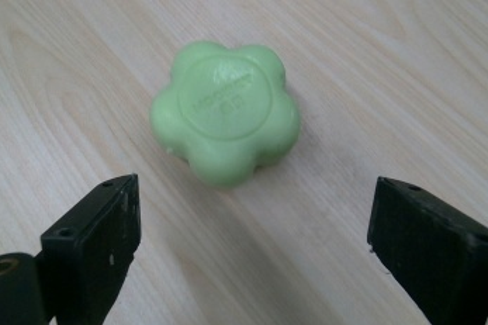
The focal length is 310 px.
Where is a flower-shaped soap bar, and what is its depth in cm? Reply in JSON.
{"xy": [225, 116], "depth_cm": 12.4}
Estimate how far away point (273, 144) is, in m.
0.126
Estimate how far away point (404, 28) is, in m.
0.173
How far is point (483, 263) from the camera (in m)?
0.061
